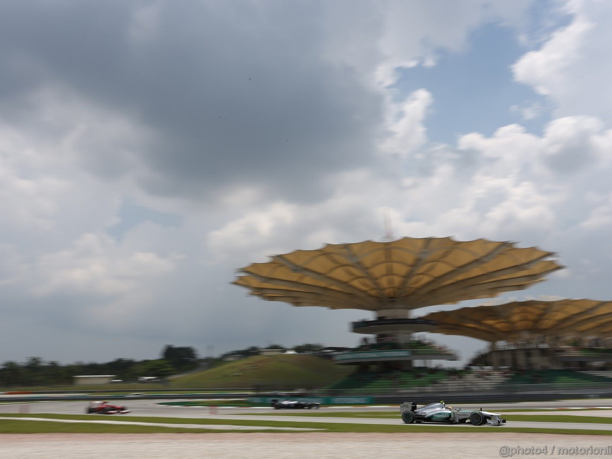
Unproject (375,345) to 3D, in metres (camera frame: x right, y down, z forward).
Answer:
(8.33, 13.96, 57.70)

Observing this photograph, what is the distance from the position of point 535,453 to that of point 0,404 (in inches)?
2292

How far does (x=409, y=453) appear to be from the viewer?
13.5m

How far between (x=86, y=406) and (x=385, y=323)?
1322 inches

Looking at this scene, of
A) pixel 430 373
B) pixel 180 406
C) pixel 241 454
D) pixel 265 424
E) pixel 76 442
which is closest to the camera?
pixel 241 454

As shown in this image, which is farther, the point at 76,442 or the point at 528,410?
the point at 528,410

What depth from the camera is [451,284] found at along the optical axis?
54550 mm

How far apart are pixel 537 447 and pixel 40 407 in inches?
1885

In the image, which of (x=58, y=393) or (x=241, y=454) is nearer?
(x=241, y=454)

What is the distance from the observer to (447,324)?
78.2m

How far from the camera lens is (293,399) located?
41879mm

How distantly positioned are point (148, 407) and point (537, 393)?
34949mm

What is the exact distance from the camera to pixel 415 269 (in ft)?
163

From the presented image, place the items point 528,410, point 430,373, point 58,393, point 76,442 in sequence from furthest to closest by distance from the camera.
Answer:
point 58,393
point 430,373
point 528,410
point 76,442

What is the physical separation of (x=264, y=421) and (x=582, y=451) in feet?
56.7

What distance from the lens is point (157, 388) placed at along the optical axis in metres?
78.8

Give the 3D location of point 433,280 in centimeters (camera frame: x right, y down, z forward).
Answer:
(1406, 561, 5302)

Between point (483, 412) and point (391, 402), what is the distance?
2342 cm

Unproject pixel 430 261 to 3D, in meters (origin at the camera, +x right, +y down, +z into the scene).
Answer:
(12.21, 3.15, 47.26)

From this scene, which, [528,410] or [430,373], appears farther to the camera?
[430,373]

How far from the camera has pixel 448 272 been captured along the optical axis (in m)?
50.2

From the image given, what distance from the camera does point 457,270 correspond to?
49500mm

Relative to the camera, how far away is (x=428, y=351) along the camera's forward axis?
5417 centimetres
